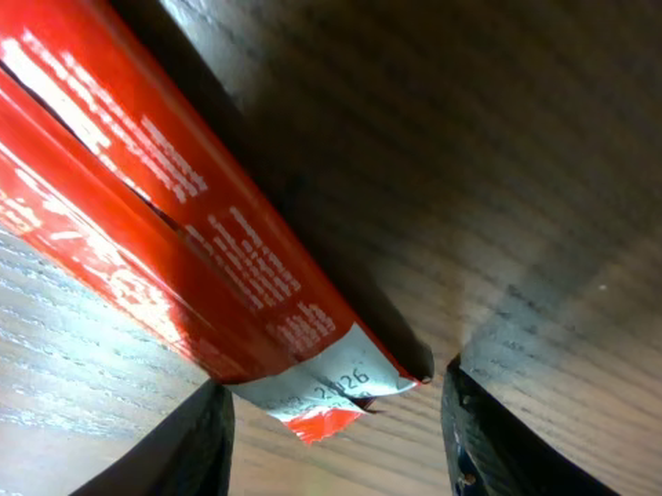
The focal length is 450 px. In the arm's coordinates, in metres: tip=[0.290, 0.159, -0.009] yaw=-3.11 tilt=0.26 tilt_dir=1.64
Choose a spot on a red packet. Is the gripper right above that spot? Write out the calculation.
Red packet: at (88, 159)
Spot straight below the gripper: (327, 410)
Error right in the image ≈ -0.028 m
Error up in the image ≈ 0.063 m
Image right, in the arm's axes = (cos(yaw), sin(yaw)) = (cos(-3.11), sin(-3.11)) = (-1.000, -0.032)
Image up, in the arm's axes = (-sin(yaw), cos(yaw)) = (0.032, -1.000)
Move = error right * image right + error up * image up = -0.028 * (-1.000, -0.032) + 0.063 * (0.032, -1.000) = (0.030, -0.062) m
Target = tip + move = (0.290, 0.159) + (0.030, -0.062) = (0.320, 0.097) m
Length of the move = sqrt(0.030^2 + (-0.062)^2) = 0.069 m
Lined up (within 0.02 m)? 0.069 >= 0.02, so no
